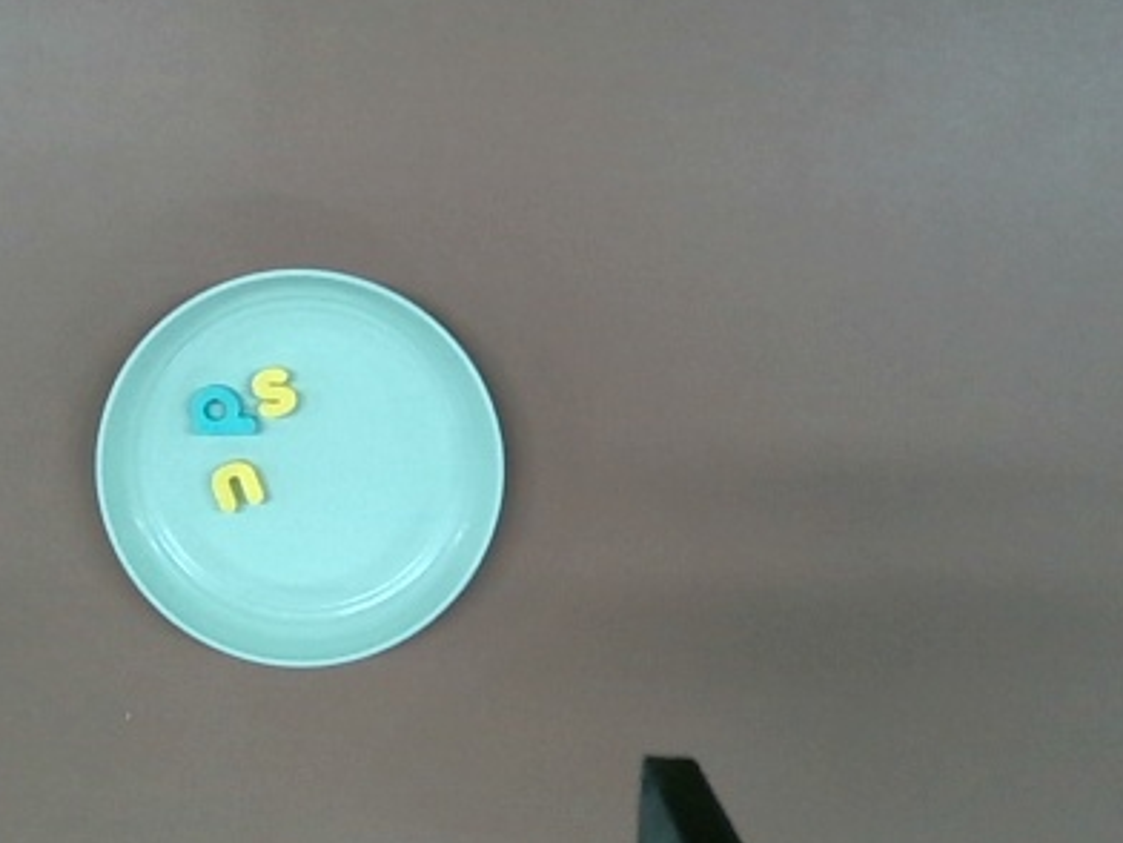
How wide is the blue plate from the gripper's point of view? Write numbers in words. twenty centimetres
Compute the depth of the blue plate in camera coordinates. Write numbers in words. fifty-six centimetres
